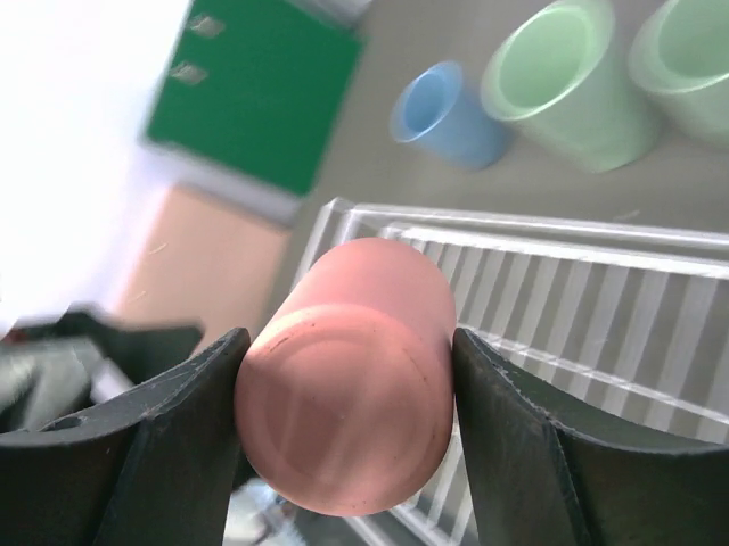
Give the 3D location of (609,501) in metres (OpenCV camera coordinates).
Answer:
(0.031, 0.029, 0.056)

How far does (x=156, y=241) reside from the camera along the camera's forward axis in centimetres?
74.7

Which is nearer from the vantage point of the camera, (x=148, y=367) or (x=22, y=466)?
(x=22, y=466)

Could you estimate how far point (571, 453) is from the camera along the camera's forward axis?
2.52 inches

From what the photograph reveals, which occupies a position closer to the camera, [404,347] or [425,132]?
[404,347]

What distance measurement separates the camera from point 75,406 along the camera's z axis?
0.748 feet

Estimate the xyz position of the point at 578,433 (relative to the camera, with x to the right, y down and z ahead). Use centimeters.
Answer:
(3.2, 2.4, 6.7)

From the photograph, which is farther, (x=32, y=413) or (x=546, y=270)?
(x=546, y=270)

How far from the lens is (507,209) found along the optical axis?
46.3cm

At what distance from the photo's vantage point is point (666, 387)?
0.312m

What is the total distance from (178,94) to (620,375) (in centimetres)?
69.3

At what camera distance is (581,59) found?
34.7 cm

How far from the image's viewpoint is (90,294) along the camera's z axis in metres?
0.730

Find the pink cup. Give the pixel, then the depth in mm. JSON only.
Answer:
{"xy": [362, 341], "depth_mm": 115}

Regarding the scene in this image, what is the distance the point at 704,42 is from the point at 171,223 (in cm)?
72.2

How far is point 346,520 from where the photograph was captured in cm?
50.4

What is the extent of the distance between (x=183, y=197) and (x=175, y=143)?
0.317 ft

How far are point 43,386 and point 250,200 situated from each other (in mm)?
653
